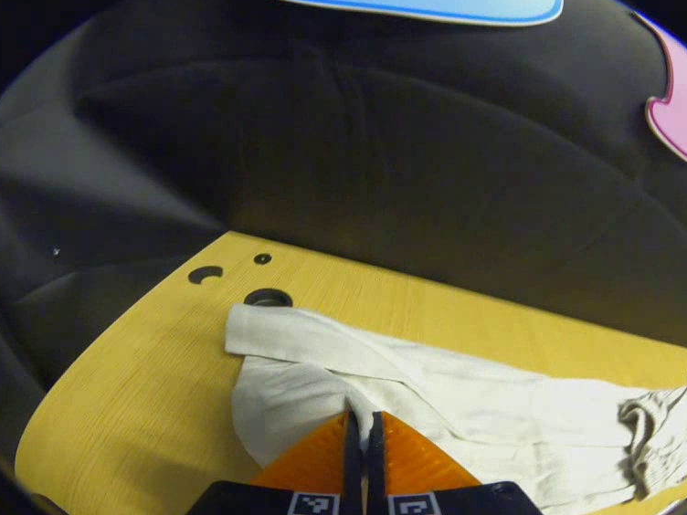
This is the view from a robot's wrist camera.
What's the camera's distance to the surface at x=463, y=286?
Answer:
36.9cm
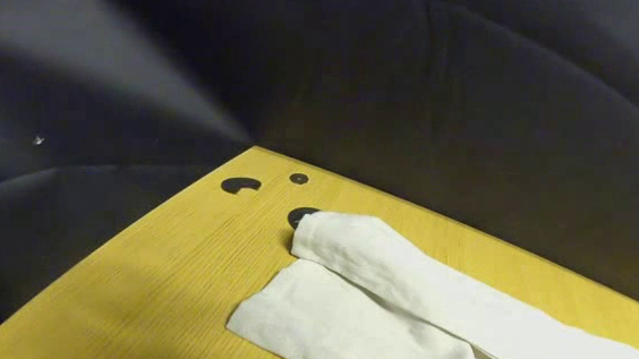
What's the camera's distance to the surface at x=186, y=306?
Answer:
23.1cm
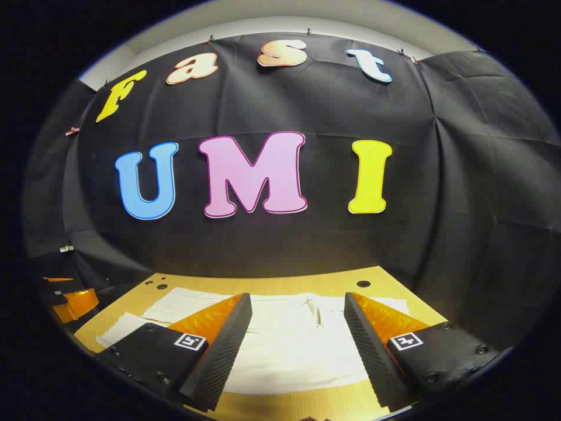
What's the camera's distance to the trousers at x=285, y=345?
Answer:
32.9cm
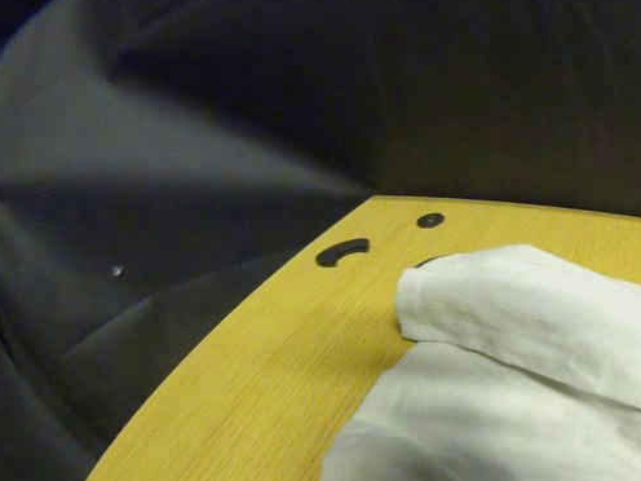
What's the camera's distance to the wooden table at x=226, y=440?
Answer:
18.8cm
